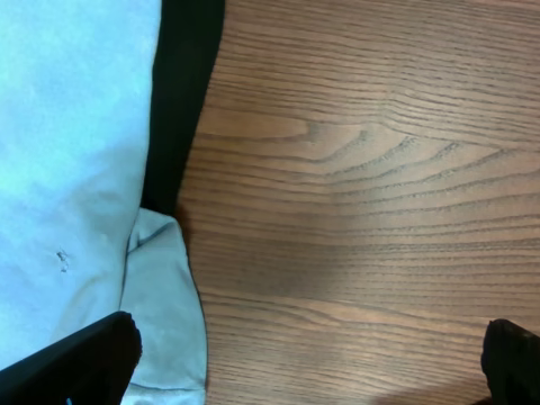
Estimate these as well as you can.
Query: How far forward along the approach axis does the dark fabric @ (191, 17) sit relative to the gripper's fingertips? Use inches. Round it.
Result: Close to 7 inches.
Query: Calculate the gripper-frame translation, excluding approach, that aligns the gripper with the dark fabric @ (191, 17). Use inches. Round it.
Result: Needs 3 inches to the left and 3 inches up to point at the dark fabric @ (191, 17).
Query: Lateral offset, tool tip to the cloth @ (52, 264)? Use inches. Round it.
Result: 6 inches to the left, more or less.
